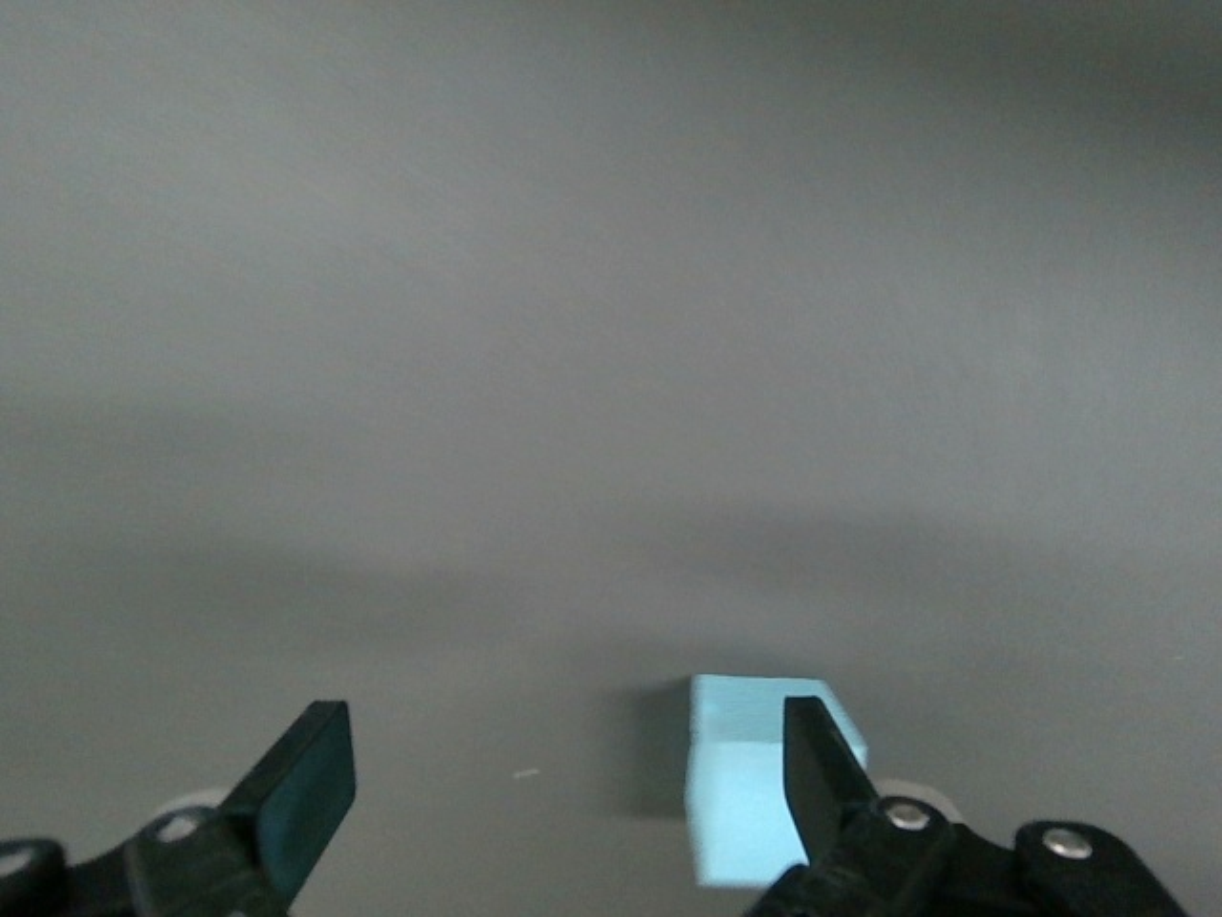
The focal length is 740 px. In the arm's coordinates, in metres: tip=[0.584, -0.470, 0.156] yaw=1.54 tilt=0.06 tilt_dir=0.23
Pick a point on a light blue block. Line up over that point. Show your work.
Light blue block: pixel (749, 784)
Spot straight below the gripper: (588, 554)
Gap right in the picture ≈ 0.062 m
Gap up in the picture ≈ -0.080 m
Picture right, in the arm's axes = (cos(yaw), sin(yaw)) = (cos(1.54), sin(1.54)) = (0.031, 1.000)
Picture up, in the arm's axes = (-sin(yaw), cos(yaw)) = (-1.000, 0.031)
Move = gap right · picture right + gap up · picture up = 0.062 · (0.031, 1.000) + (-0.080) · (-1.000, 0.031) = (0.082, 0.060) m
Goal = tip + move = (0.584, -0.470) + (0.082, 0.060) = (0.666, -0.410) m
Distance to move = √(0.082² + 0.060²) = 0.102 m
Lined up to begin with (within 0.02 m)? 0.102 ≥ 0.02, so no
